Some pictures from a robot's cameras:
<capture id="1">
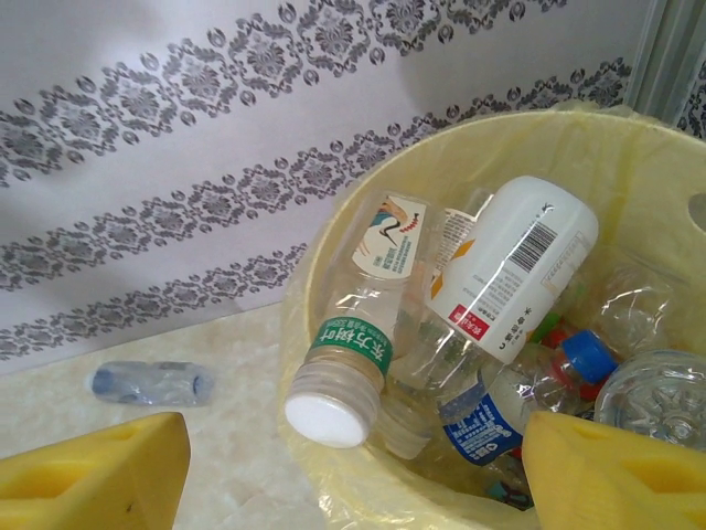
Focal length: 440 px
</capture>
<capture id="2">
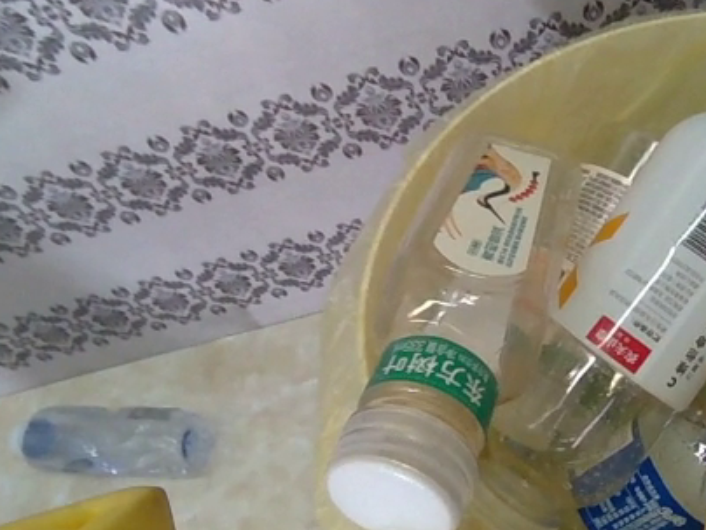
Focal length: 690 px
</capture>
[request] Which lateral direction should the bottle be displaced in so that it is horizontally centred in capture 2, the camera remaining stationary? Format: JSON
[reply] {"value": "right"}
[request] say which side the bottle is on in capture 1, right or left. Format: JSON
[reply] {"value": "left"}
